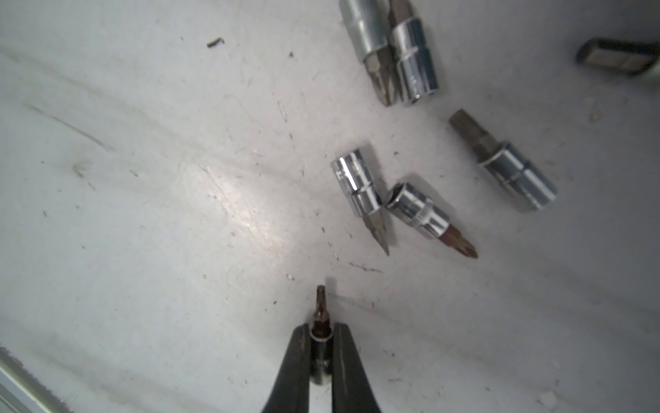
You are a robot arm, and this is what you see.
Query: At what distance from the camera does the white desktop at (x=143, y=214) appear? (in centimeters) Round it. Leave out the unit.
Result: 10
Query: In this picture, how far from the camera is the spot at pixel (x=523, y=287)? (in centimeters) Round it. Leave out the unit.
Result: 9
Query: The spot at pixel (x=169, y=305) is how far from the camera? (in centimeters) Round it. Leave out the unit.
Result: 10
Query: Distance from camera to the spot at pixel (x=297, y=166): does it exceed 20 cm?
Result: no
